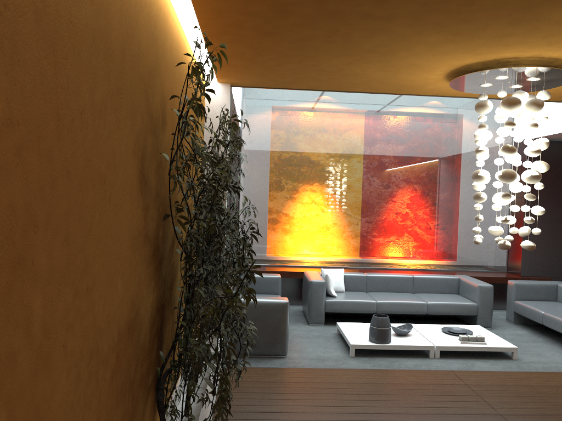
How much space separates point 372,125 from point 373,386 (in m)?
5.21

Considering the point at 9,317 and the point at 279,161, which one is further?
the point at 279,161

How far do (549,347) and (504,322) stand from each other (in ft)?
4.33

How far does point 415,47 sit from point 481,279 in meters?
5.85

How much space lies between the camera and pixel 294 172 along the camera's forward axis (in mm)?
8736

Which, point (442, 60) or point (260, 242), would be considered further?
point (260, 242)

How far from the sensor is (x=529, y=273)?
853cm

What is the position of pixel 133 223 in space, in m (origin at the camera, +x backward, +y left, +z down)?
(-2.20, 0.66, 0.06)

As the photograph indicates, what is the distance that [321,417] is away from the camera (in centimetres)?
407

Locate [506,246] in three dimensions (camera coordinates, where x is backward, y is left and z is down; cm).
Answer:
(-402, -187, 30)

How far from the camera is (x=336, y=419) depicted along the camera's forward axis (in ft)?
13.3

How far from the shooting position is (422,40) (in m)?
3.47

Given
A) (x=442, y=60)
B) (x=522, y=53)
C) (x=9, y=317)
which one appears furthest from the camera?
(x=442, y=60)

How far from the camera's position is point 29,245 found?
1.18 metres

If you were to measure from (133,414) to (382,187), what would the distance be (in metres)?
7.13

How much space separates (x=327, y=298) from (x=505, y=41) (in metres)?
4.56

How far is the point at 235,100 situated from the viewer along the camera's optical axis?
20.8 feet

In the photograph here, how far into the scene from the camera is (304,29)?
3.33 meters

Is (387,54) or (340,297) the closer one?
(387,54)

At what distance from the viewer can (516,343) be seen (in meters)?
6.51

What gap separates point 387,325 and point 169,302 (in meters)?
3.31

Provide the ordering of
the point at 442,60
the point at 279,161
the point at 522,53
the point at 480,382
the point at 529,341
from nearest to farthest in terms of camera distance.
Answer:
1. the point at 522,53
2. the point at 442,60
3. the point at 480,382
4. the point at 529,341
5. the point at 279,161

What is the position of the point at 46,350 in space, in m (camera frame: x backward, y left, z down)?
(-1.30, 0.63, 0.37)
